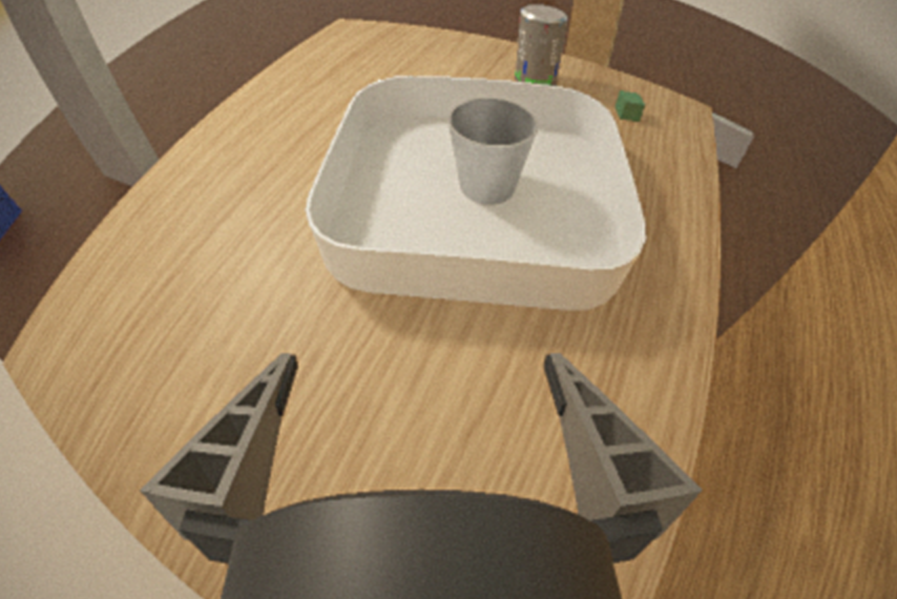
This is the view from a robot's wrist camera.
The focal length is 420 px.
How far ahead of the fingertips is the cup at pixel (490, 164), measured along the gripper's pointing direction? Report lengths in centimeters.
28.5
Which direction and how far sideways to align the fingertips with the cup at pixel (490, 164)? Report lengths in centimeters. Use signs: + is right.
6.5
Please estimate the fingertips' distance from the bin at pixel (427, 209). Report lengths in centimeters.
32.7
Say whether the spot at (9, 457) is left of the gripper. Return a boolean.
true
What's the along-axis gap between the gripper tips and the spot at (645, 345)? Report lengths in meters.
0.167
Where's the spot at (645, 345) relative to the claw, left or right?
right
